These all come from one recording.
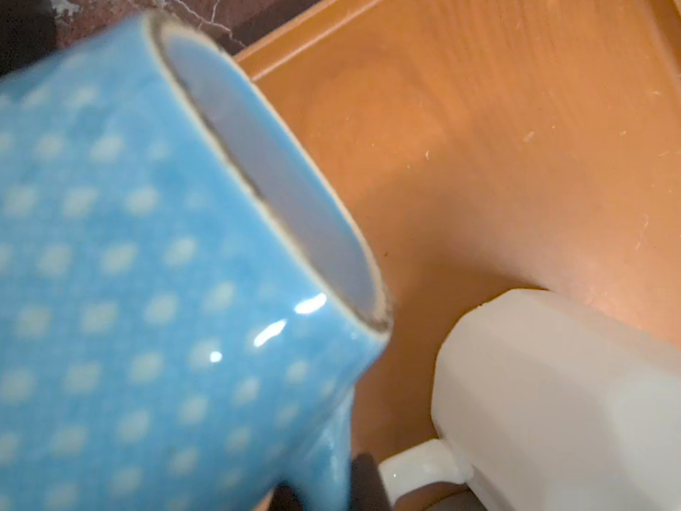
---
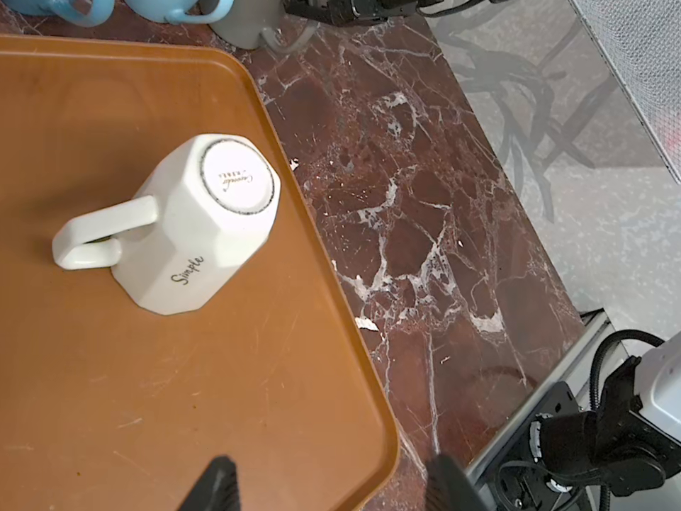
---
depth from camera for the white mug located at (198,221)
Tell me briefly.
25.2 cm.
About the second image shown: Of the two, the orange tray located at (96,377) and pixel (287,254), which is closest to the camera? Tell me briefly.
The orange tray located at (96,377) is nearer.
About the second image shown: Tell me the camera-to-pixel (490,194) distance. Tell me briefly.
It's roughly 68.1 cm from the lens.
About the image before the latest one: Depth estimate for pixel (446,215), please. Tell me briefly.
The depth is 20.3 cm.
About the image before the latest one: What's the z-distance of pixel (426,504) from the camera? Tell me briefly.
Close to 21.7 cm.
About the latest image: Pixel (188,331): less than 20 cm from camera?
No
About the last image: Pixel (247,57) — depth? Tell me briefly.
The depth is 47.6 cm.
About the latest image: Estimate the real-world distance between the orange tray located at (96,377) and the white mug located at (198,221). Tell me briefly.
Looks like 12.0 cm.
